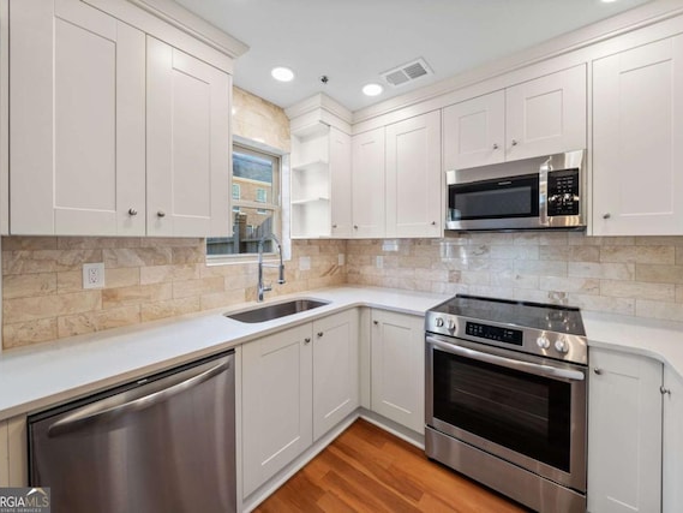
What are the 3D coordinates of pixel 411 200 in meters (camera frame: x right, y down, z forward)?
(0.56, -0.45, 2.26)

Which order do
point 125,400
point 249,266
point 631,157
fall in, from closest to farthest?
point 125,400
point 631,157
point 249,266

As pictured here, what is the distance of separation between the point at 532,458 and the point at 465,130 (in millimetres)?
1975

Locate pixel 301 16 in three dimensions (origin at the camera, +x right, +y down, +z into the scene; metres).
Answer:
(-0.20, -1.24, 1.51)

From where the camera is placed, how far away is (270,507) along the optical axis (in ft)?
5.07

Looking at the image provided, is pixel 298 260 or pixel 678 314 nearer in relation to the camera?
pixel 678 314

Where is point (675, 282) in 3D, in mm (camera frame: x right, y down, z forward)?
(1857, 146, 1501)

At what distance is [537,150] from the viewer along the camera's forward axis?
1664mm

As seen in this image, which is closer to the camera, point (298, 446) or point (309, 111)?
point (298, 446)

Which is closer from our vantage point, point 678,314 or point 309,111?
point 678,314

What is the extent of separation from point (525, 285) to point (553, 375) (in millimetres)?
806

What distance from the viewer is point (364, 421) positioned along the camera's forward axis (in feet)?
7.34

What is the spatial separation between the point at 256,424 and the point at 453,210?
179 centimetres

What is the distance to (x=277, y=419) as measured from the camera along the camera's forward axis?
1638 mm

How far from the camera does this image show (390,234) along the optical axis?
2.39 meters

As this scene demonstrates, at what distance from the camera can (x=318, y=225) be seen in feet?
8.49

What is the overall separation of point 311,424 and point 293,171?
6.48ft

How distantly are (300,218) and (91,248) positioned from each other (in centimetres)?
146

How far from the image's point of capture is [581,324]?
1.47 m

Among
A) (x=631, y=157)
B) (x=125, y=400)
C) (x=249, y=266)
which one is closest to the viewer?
(x=125, y=400)

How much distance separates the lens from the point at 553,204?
159cm

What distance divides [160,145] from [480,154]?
6.13 ft

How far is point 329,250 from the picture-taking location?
2.92m
